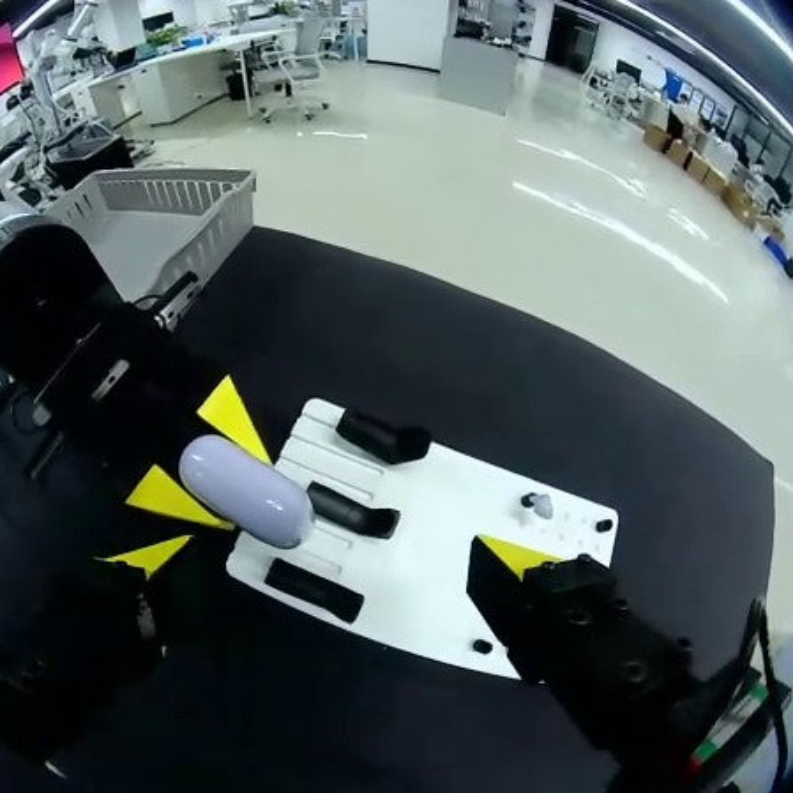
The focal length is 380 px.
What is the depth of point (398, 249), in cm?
151.9
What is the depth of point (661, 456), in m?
0.291
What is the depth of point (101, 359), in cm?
15.2
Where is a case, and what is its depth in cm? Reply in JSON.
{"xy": [246, 495], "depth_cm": 11.2}
